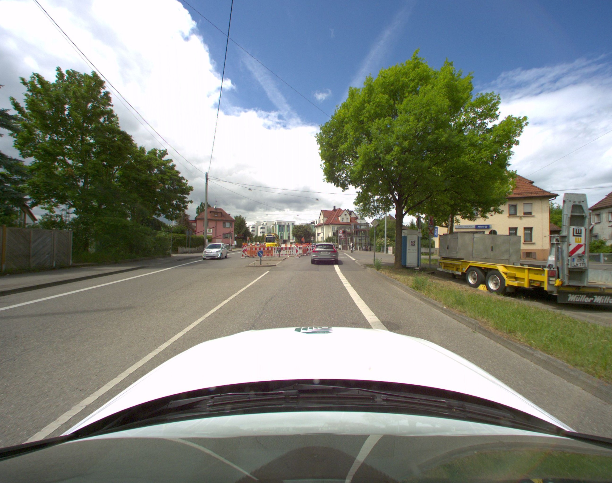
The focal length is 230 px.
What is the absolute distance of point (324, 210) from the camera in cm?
7744

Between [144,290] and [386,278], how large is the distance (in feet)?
27.9

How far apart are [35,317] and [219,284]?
4278 millimetres

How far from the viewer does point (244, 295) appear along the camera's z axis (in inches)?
255

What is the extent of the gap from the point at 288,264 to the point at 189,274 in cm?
608

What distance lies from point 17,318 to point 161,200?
16635 millimetres

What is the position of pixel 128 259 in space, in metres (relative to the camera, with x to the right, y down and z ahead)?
(-13.08, 1.38, 16.48)

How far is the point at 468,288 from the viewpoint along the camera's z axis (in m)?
7.51

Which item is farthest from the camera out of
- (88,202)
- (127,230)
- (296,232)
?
(296,232)

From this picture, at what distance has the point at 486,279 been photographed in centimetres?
763

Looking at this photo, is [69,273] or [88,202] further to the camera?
[88,202]

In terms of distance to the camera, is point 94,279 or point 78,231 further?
point 78,231

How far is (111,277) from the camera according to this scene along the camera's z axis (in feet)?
33.7

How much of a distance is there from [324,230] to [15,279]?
66.7 m

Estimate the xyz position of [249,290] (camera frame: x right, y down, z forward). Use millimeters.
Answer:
(-1906, 1557, 7210)

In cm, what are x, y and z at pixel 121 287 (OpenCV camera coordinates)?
(-652, 162, 790)

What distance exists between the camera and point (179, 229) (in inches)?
1161

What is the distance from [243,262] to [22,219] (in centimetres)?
1060

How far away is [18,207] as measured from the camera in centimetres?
1091

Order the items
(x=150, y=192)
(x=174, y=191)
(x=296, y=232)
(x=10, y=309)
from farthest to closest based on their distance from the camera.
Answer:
(x=296, y=232) → (x=174, y=191) → (x=150, y=192) → (x=10, y=309)

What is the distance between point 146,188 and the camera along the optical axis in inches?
618

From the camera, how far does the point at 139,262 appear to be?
16451mm
